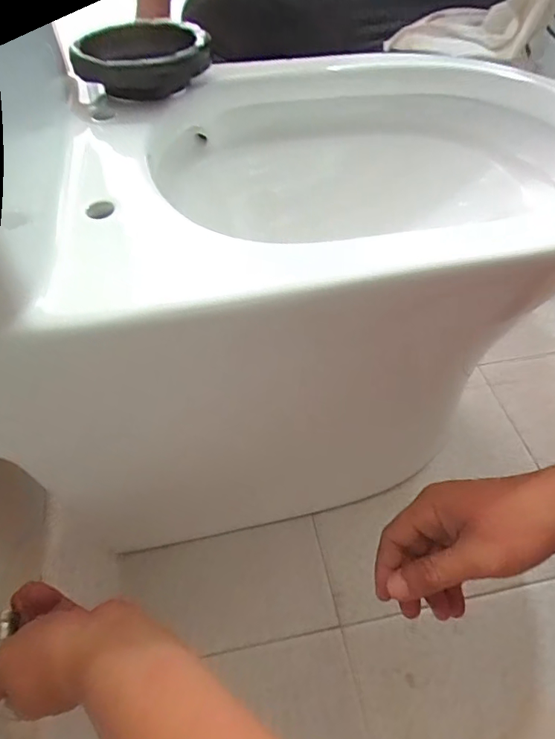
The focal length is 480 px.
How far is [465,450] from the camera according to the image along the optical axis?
624 millimetres

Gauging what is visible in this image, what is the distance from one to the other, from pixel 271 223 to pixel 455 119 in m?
0.217

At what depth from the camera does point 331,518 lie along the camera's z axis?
1.871ft

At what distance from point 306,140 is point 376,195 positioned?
97 mm

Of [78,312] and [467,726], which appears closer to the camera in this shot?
[78,312]

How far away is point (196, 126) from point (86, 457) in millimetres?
344

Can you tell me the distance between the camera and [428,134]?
0.508 metres

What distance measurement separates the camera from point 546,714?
452mm

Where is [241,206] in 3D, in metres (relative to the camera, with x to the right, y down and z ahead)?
(-0.037, -0.166, 0.487)

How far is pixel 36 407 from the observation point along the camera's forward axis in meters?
0.461

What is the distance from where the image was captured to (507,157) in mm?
460

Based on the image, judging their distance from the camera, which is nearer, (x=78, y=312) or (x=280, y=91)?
(x=78, y=312)

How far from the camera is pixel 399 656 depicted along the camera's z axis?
1.583 feet

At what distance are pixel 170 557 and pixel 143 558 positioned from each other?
30 millimetres

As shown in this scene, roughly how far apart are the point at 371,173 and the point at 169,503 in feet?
1.396

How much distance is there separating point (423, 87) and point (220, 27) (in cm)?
55.2

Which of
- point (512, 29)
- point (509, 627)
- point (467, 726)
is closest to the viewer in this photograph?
point (467, 726)

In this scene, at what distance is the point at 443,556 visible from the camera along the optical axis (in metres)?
0.326

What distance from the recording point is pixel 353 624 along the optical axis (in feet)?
1.650

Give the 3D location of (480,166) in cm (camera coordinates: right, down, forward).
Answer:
(20.2, -20.2, 48.0)

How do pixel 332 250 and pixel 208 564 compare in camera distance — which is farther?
pixel 208 564

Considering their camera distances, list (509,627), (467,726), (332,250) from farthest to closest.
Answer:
(509,627)
(467,726)
(332,250)

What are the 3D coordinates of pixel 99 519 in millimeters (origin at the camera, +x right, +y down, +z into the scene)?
(-192, 162, 518)
